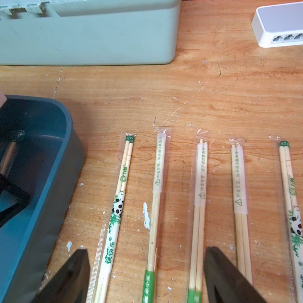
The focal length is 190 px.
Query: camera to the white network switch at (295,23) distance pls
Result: roughly 28.8 cm
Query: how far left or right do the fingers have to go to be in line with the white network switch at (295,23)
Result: 22.6 cm right
